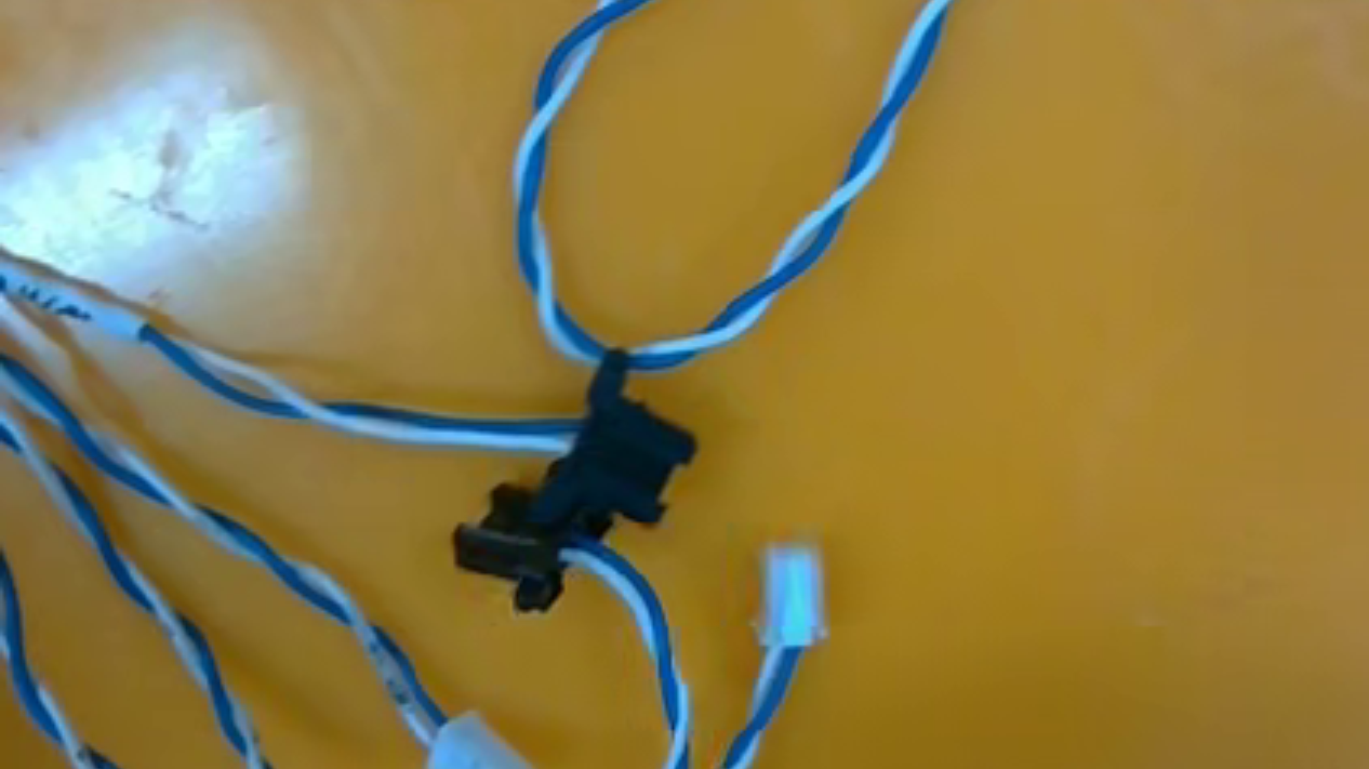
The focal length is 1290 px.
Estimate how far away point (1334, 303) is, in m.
0.108
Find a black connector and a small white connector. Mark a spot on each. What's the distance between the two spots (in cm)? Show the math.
Black connector: at (617, 459), depth ≈ 10.6 cm
Small white connector: at (468, 754), depth ≈ 11.4 cm
Difference in the image plane ≈ 3.0 cm
Depth difference = 11.4 - 10.6 = 0.8 cm
Straight-line distance = √(difference in the image plane² + depth difference²) = √(3.0² + 0.8²) = 3.1 cm
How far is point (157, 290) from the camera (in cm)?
10.9
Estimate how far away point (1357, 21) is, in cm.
10.3
